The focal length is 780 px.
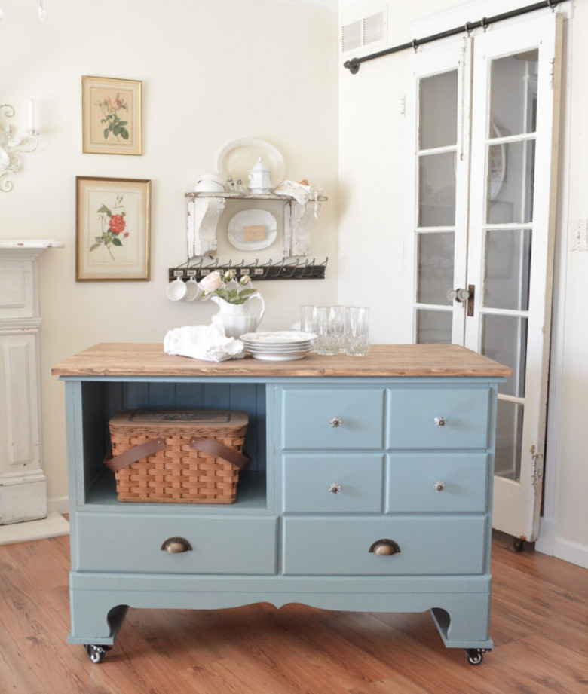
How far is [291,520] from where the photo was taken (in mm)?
2379

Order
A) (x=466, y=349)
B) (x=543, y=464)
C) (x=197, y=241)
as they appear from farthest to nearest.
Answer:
(x=197, y=241)
(x=543, y=464)
(x=466, y=349)

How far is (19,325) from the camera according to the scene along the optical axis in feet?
11.5

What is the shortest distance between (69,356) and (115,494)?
1468 millimetres

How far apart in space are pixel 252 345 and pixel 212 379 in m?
0.20

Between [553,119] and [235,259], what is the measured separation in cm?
177

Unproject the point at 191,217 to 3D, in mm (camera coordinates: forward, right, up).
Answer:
(3941, -518, 658)

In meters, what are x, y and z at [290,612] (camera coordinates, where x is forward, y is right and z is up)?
(2.76, -0.01, -0.94)

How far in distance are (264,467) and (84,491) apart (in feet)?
2.18

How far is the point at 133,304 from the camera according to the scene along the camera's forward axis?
3.88m

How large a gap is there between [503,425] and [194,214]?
183 centimetres

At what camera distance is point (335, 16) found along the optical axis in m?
4.25

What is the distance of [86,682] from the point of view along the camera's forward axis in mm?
2291

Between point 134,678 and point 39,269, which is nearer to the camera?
point 134,678

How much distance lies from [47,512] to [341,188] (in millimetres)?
2306

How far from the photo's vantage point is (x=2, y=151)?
3.48 meters

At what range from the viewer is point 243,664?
240 cm

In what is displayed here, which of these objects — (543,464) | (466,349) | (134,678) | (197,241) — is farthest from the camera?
(197,241)

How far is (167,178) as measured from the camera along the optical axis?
3.90 metres

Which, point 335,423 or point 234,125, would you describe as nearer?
point 335,423

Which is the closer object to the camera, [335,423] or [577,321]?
[335,423]

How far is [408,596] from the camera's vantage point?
2410 millimetres

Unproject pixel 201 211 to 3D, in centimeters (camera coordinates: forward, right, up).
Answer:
(388, -46, 68)
